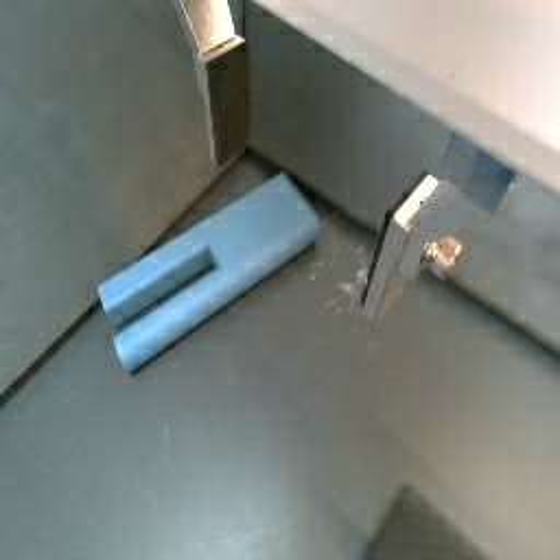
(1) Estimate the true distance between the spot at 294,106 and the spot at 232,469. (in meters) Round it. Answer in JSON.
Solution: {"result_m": 0.21}
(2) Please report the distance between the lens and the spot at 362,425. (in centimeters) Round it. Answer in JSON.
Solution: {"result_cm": 20}
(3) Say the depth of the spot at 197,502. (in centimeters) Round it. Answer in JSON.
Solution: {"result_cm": 19}
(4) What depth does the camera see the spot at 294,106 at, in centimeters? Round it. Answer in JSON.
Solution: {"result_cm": 29}
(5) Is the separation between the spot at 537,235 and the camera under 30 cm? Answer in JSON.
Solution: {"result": true}
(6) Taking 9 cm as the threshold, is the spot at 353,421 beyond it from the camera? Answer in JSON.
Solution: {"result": true}
